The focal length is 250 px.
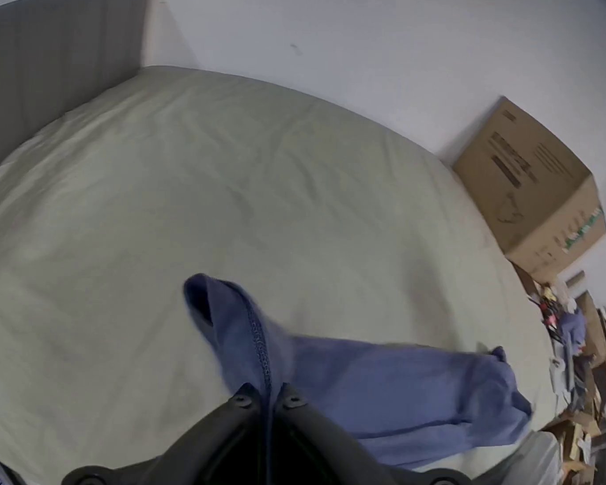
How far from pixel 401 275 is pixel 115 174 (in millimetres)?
508

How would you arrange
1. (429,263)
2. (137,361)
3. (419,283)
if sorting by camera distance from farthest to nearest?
(429,263) > (419,283) > (137,361)

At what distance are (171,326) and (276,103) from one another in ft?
2.395

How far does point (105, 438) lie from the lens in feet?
0.406

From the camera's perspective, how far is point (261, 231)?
13.79 inches

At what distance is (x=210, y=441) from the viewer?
5.4 centimetres

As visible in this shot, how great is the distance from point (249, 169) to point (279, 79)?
0.706 meters

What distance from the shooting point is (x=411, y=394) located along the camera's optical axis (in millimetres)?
254

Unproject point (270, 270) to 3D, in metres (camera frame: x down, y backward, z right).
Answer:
(0.035, -0.315, -0.042)

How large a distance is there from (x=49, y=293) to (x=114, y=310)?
0.303 ft

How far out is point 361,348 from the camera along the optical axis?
275 millimetres

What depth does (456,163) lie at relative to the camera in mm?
1133

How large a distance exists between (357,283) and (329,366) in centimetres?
14.4

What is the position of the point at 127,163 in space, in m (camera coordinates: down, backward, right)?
(-0.146, -0.345, -0.290)

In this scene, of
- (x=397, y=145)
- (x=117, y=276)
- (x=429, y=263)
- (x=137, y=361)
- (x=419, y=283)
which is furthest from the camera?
(x=397, y=145)

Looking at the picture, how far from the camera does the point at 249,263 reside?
31.0 centimetres

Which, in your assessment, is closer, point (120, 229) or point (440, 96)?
point (120, 229)

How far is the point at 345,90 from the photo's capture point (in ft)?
3.064

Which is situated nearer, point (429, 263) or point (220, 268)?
point (220, 268)

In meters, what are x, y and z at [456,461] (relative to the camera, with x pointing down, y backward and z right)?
(0.290, -0.216, 0.233)

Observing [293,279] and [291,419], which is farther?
[293,279]

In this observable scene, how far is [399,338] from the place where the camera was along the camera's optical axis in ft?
1.075

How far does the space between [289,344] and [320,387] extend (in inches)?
2.24
